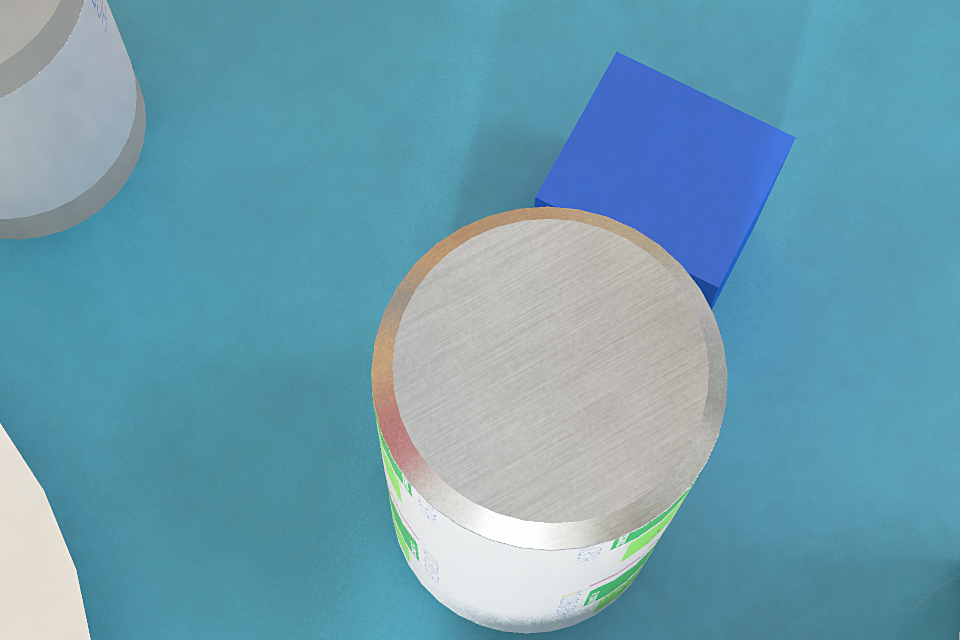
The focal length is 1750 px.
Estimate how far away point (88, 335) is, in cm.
44.9
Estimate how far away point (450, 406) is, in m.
0.32
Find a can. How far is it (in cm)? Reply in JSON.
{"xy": [542, 412], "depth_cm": 31.8}
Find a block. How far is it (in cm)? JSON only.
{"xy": [669, 168], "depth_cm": 40.3}
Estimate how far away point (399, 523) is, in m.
0.39
